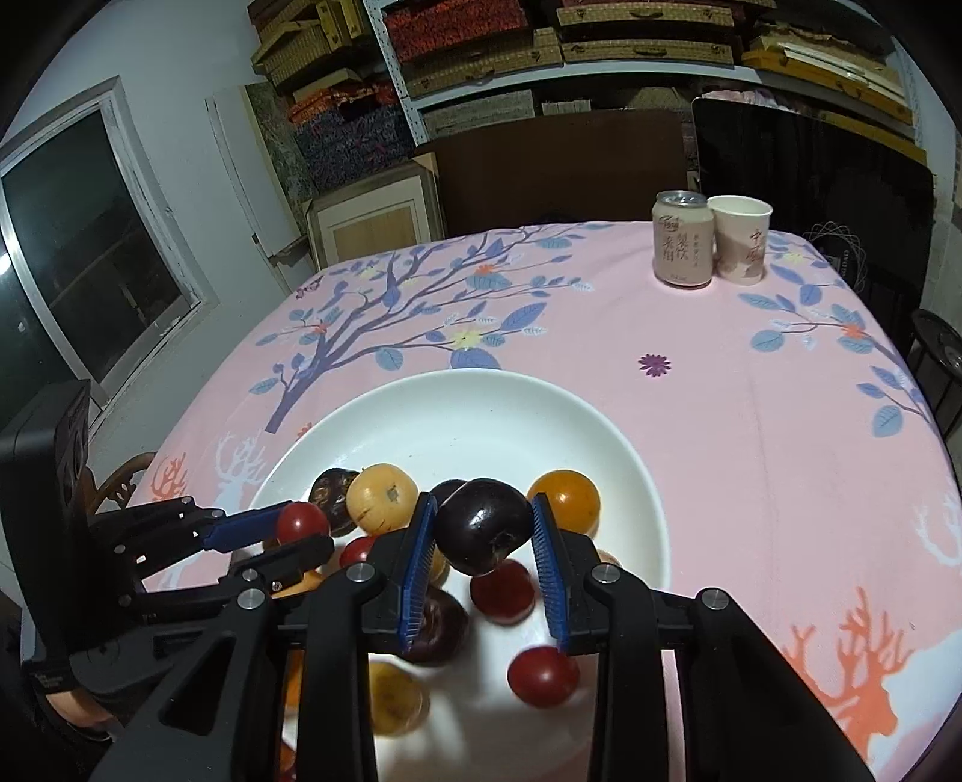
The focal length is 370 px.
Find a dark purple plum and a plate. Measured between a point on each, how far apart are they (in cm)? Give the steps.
Dark purple plum: pixel (481, 527), depth ≈ 10.7 cm
Plate: pixel (481, 414), depth ≈ 24.9 cm
Difference in the image plane ≈ 3.2 cm
Depth difference = 24.9 − 10.7 = 14.2 cm
Total distance = √(difference in the image plane² + depth difference²) = √(3.2² + 14.2²) = 14.6 cm
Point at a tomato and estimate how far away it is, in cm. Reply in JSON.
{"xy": [302, 522], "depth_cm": 16.7}
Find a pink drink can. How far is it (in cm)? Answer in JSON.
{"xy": [682, 245], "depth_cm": 29.1}
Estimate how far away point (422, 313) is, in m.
0.408
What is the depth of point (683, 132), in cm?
74.8
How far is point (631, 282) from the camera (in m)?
0.350
